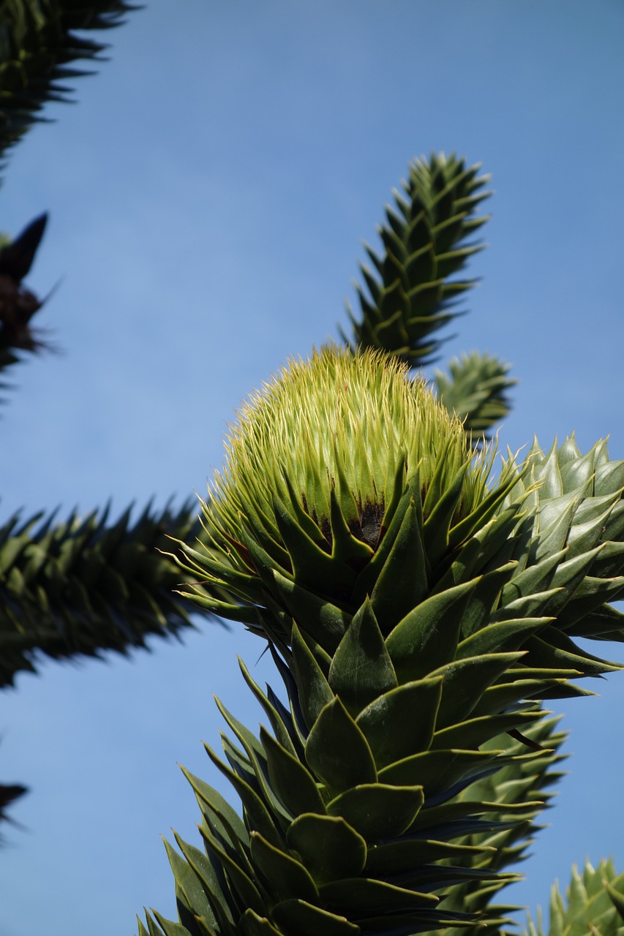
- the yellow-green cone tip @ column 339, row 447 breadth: 12.5 centimeters
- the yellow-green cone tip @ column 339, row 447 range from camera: 63.3 centimeters
